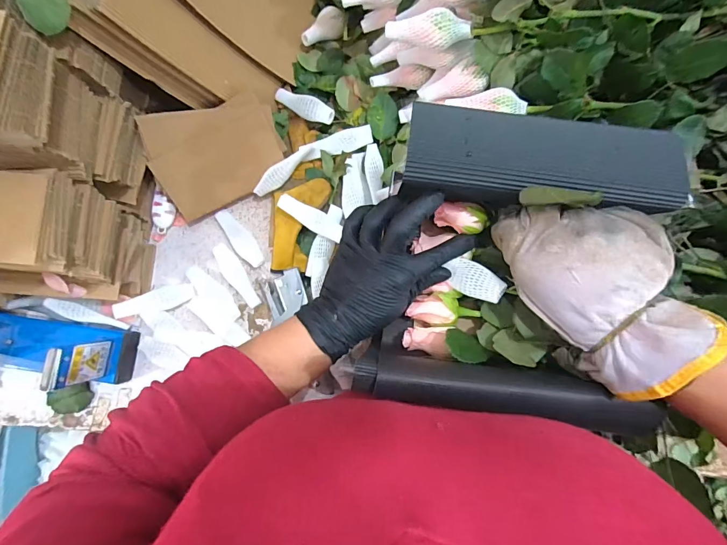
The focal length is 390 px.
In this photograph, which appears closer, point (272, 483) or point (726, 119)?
point (272, 483)

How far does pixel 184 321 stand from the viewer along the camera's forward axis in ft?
1.63

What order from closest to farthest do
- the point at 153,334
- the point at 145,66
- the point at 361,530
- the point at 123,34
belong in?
the point at 361,530
the point at 123,34
the point at 145,66
the point at 153,334

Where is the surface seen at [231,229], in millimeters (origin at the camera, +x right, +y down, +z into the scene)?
(-167, -54, 499)

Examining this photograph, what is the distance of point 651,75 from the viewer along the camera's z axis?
38.9 centimetres

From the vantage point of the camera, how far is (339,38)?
0.50 meters

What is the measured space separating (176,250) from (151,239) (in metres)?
0.03

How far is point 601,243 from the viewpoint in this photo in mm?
274

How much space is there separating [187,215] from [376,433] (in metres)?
0.39

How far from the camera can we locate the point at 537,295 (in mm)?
305

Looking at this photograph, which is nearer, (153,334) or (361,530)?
(361,530)

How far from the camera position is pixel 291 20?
486 mm

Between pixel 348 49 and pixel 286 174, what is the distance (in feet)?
0.61

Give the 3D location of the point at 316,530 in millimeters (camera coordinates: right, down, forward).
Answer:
(-19, 106, 162)

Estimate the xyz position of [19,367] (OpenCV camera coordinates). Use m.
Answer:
(-0.408, 0.113, 0.467)

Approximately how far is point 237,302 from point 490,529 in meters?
0.40

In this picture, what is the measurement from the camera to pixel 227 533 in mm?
163

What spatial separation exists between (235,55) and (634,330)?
46.4 cm

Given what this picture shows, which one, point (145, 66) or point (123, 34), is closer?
point (123, 34)

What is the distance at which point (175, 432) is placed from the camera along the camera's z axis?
270 mm

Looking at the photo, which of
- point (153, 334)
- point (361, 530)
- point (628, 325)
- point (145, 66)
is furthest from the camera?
point (153, 334)

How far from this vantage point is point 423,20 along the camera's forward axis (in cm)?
36.9

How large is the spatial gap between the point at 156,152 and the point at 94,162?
2.55 inches
